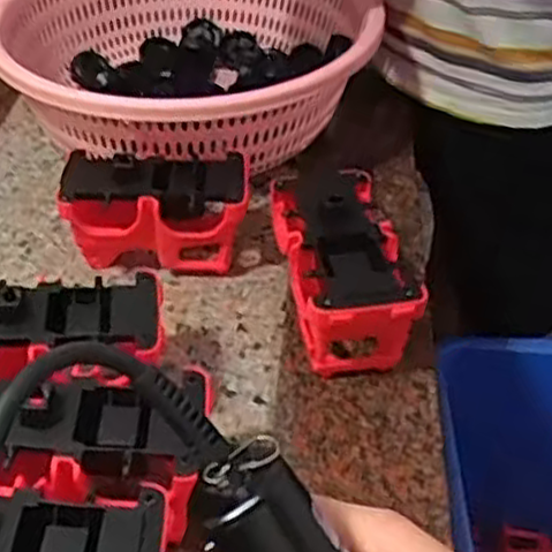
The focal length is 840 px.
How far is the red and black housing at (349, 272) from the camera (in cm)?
63.4
